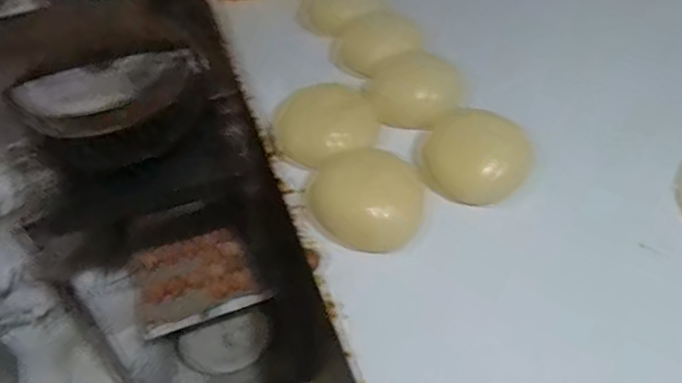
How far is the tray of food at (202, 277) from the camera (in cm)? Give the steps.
Edges: (144, 337), (273, 294)
Actual size ~ 33.1 cm
Size in the image = sqrt((273 - 144)**2 + (337 - 294)**2) = 136 px
Focal length ~ 530 px
Distance = focal length * actual size / size in the image = 530 * 33.1 / 136 = 129.0 cm
